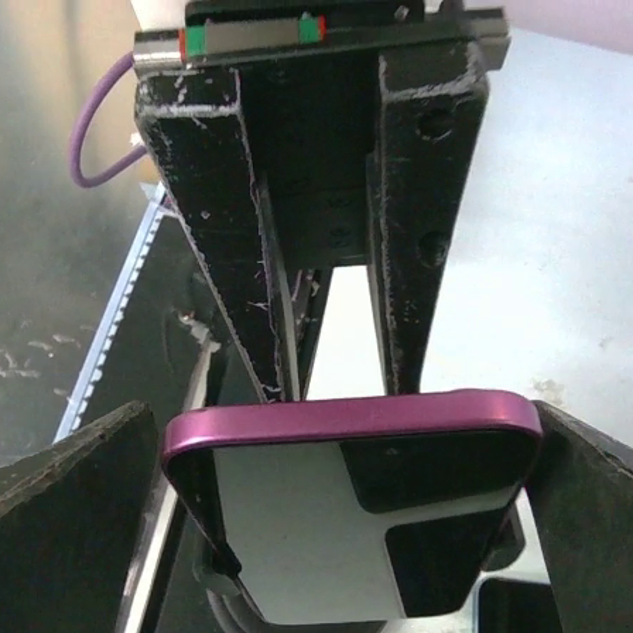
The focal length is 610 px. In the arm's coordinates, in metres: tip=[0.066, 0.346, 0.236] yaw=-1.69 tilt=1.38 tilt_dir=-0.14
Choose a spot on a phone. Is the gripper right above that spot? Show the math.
Phone: pixel (346, 495)
Spot straight below the gripper: (291, 559)
Offset right in the picture: about 0.000 m
Offset up in the picture: about -0.025 m (measured in the arm's xy plane; from this camera angle, the point appears above the landing spot)
Picture right, in the arm's axes = (cos(yaw), sin(yaw)) = (cos(-1.69), sin(-1.69)) = (-0.119, -0.993)
Picture up, in the arm's axes = (-sin(yaw), cos(yaw)) = (0.993, -0.119)
Move = offset right * picture right + offset up * picture up = 0.000 * (-0.119, -0.993) + (-0.025) * (0.993, -0.119) = (-0.025, 0.003) m
Target = tip + move = (0.066, 0.346) + (-0.025, 0.003) = (0.041, 0.349) m
Distance to move = sqrt((-0.025)^2 + 0.003^2) = 0.025 m
Lined up (within 0.02 m)? 0.025 >= 0.02, so no
